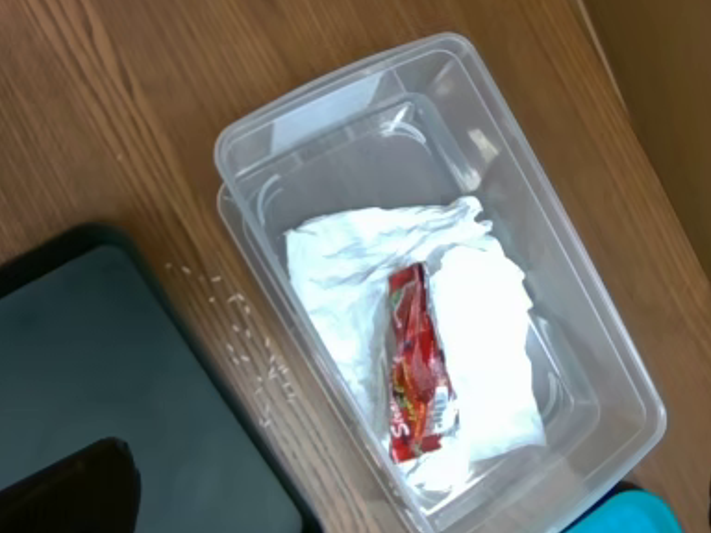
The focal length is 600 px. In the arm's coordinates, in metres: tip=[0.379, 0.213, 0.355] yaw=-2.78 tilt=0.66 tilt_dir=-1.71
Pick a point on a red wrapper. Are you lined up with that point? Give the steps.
Red wrapper: at (423, 415)
Going straight down, the gripper lands at: (251, 361)
Gap right in the picture ≈ 0.111 m
Gap up in the picture ≈ -0.034 m
Picture right, in the arm's axes = (cos(yaw), sin(yaw)) = (cos(-2.78), sin(-2.78)) = (-0.935, -0.354)
Picture up, in the arm's axes = (-sin(yaw), cos(yaw)) = (0.354, -0.935)
Move = gap right × picture right + gap up × picture up = 0.111 × (-0.935, -0.354) + (-0.034) × (0.354, -0.935) = (-0.116, -0.008) m
Goal = tip + move = (0.379, 0.213) + (-0.116, -0.008) = (0.263, 0.205) m
Distance to move = √((-0.116)² + (-0.008)²) = 0.116 m
Lined up (within 0.02 m)? 0.116 ≥ 0.02, so no
